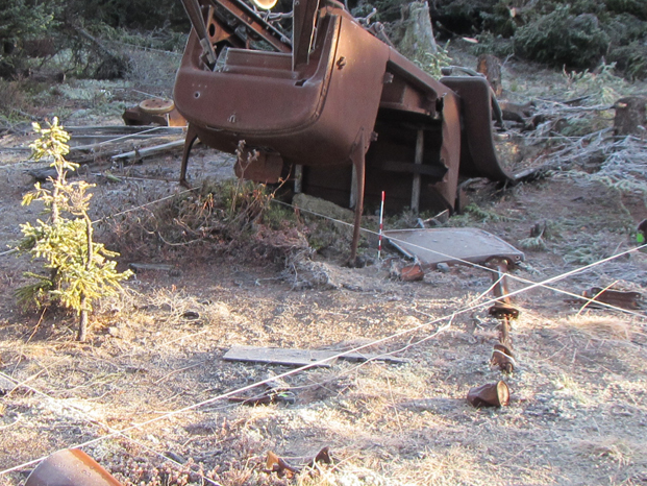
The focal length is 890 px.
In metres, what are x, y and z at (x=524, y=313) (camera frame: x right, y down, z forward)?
(1.20, 0.42, 5.42)

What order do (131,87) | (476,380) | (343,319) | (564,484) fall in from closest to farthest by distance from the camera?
1. (564,484)
2. (476,380)
3. (343,319)
4. (131,87)

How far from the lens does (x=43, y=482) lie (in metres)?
2.84

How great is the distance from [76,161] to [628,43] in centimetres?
1228

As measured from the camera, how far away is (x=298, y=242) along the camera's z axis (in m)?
6.38

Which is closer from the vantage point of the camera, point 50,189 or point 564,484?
point 564,484

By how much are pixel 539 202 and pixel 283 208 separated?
275cm

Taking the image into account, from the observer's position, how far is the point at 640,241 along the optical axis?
7109mm

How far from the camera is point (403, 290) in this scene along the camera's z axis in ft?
19.2

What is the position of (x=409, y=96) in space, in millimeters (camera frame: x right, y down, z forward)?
(663, -1140, 6898)

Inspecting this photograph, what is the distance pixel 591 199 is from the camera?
833 cm

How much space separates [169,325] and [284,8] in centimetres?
725

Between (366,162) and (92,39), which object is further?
(92,39)

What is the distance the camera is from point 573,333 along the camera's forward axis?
5.10 metres

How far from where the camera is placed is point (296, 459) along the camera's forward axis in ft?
11.4

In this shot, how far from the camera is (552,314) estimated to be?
17.9ft

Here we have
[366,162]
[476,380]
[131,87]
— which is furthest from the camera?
[131,87]

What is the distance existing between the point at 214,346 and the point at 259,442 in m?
1.32

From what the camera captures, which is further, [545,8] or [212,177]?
[545,8]

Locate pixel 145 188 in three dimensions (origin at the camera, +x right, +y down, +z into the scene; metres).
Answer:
(-1.64, -0.50, 8.02)

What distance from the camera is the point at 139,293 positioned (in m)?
5.63

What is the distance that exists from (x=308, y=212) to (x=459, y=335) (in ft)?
7.68

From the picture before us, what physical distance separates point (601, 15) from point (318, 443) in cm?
1640
